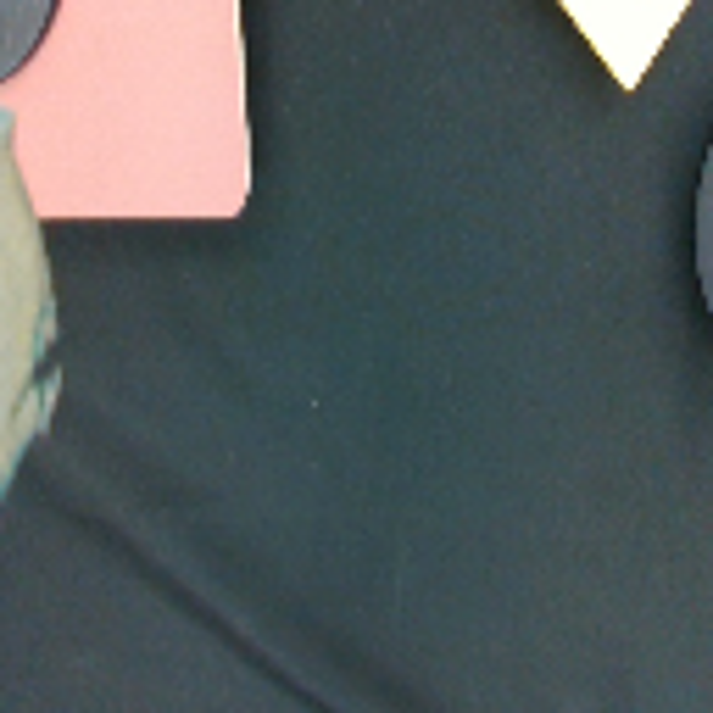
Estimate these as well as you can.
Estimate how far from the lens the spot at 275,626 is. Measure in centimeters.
It's 37 cm away.

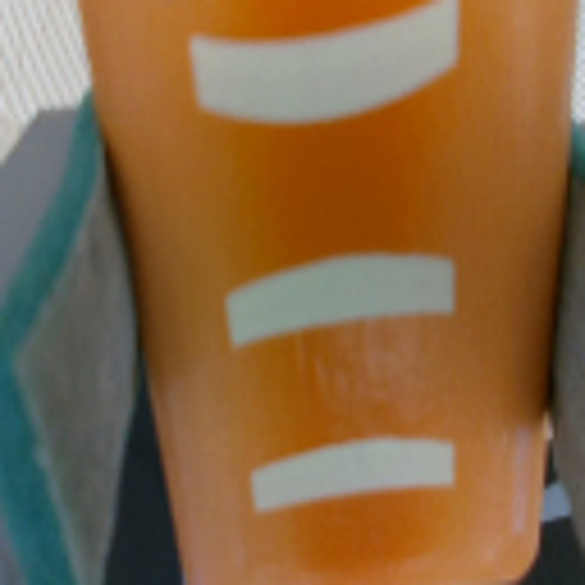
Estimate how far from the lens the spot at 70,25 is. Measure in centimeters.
It's 19 cm away.

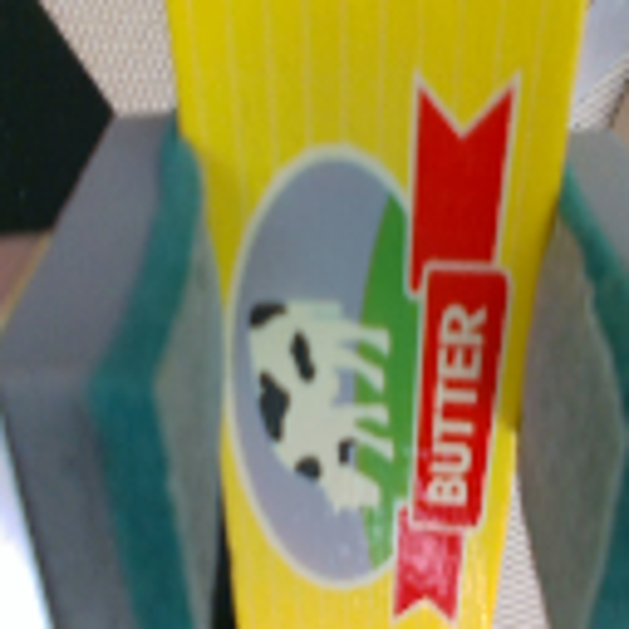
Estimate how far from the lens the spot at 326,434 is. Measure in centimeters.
It's 8 cm away.

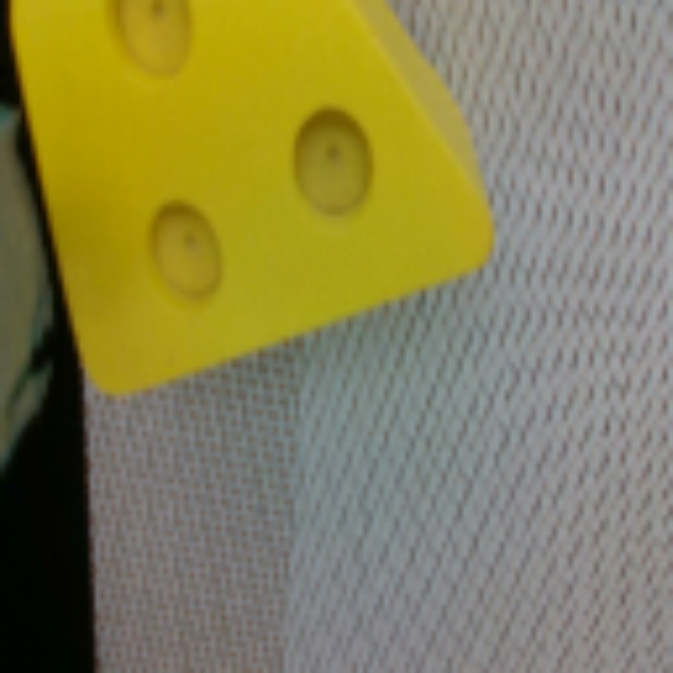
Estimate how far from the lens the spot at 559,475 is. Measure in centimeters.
It's 10 cm away.

